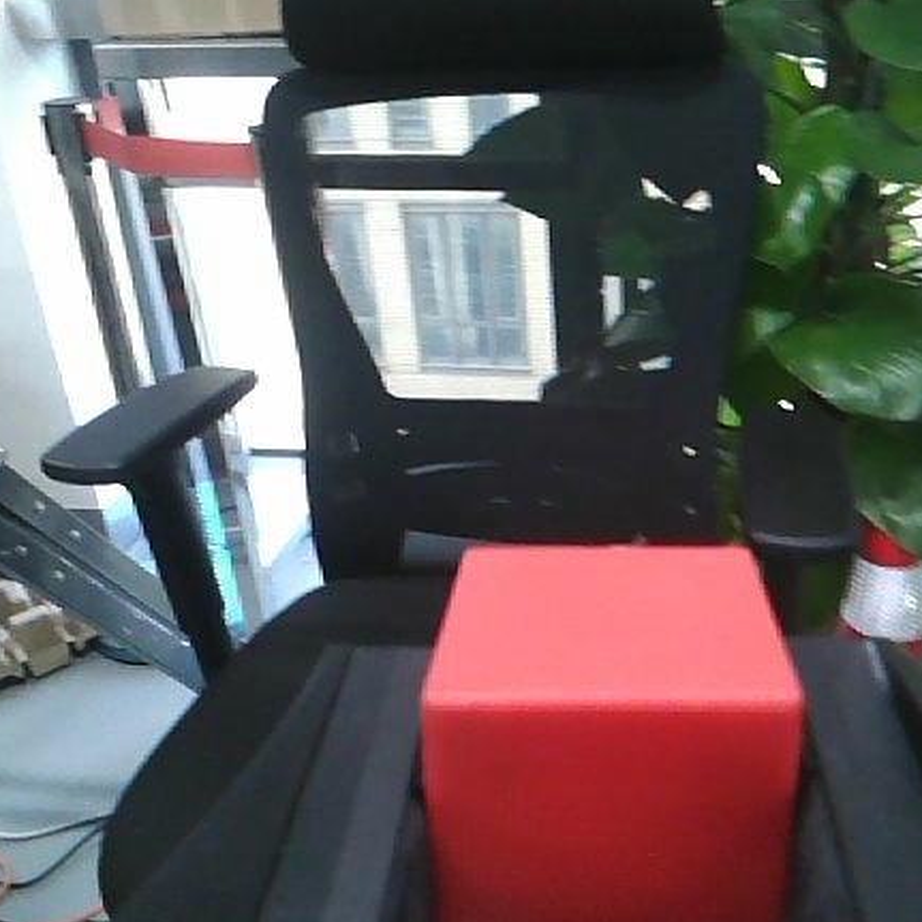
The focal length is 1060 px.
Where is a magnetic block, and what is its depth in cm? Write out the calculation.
Pixel: (612, 760)
Edges: (424, 759), (801, 759)
Apparent size = 801 - 424 = 377 px
True size ~ 3.0 cm
Depth = focal length * true size / apparent size = 1060 * 3.0 / 377 = 8.4 cm
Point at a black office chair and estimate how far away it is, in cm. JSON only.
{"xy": [501, 311], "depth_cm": 106.7}
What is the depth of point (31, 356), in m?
1.910
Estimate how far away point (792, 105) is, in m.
1.102
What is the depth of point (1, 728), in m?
1.605
